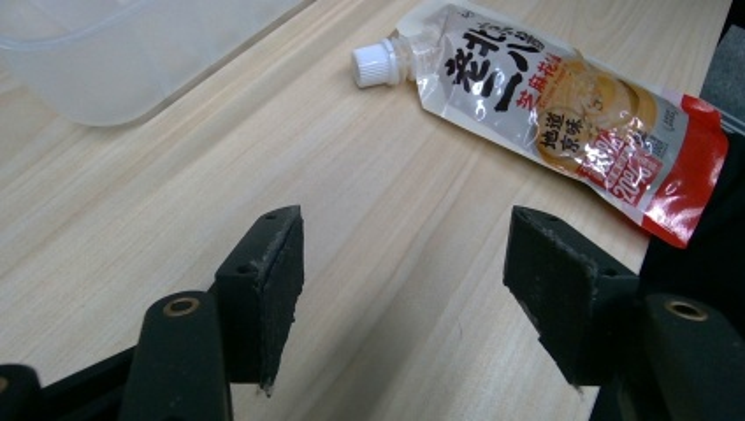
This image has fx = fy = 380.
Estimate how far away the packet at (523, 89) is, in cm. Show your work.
Real size: about 15.7 cm
Opposite edges: (399, 26), (712, 185)
Size in pixels = sqrt((712 - 399)^2 + (185 - 26)^2) = 351 px
Depth = focal length * real size / size in pixels = 380 * 15.7 / 351 = 17.0 cm
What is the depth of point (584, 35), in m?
0.224
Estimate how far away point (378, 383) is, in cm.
13.1
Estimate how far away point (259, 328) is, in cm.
6.7
